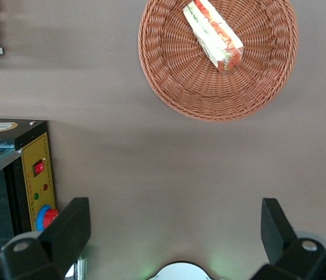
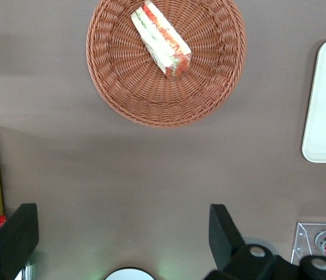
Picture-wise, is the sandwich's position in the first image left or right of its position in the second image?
Right.
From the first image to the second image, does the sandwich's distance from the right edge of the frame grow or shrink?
Grow.
